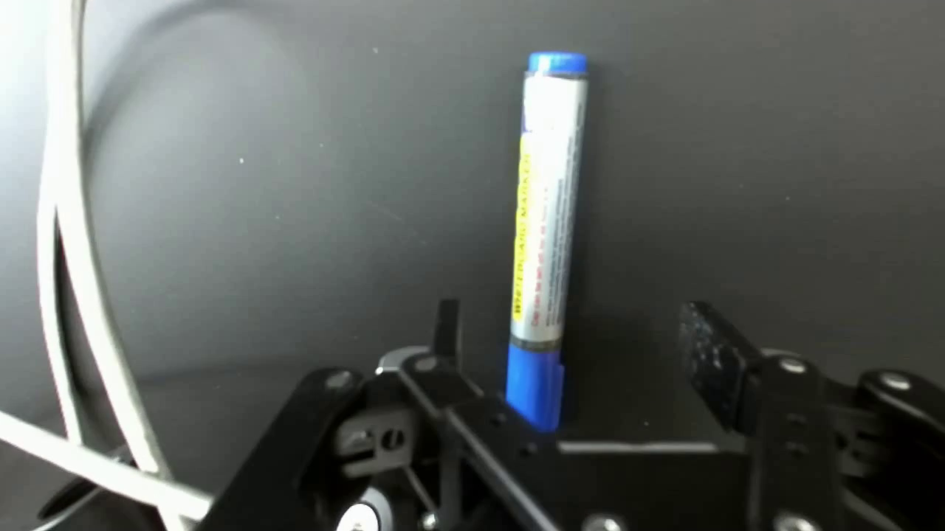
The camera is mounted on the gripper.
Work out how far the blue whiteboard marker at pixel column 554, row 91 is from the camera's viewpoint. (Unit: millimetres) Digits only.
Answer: 161
